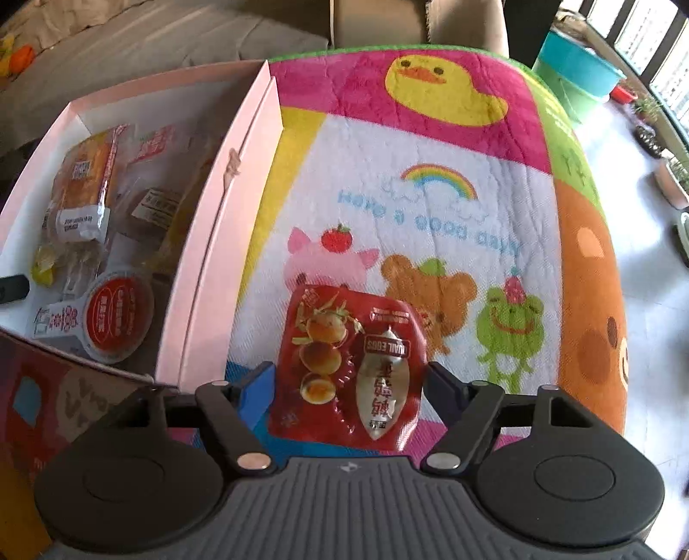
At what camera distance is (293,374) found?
0.13 metres

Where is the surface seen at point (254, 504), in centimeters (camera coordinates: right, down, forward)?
(-1.9, 4.4, 3.9)

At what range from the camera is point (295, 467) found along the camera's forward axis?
52 mm

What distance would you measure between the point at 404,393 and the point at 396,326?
0.03 m

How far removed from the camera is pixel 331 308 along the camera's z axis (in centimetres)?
13.2

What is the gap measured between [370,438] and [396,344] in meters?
0.05

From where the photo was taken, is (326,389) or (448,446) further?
(326,389)

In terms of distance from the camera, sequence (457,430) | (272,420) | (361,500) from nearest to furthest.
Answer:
1. (361,500)
2. (457,430)
3. (272,420)

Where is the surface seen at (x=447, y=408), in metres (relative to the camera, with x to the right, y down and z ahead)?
(0.044, 0.051, 0.100)

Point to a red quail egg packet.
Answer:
(349, 366)

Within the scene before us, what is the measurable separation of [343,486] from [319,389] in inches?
3.10

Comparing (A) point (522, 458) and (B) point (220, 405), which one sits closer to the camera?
(A) point (522, 458)

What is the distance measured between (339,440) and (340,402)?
0.067 ft

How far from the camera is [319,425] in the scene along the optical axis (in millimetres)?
121

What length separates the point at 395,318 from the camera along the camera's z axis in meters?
0.13

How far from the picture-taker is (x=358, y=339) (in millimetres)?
129

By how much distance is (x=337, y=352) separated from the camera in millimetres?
127

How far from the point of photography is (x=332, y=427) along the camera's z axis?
0.12 metres
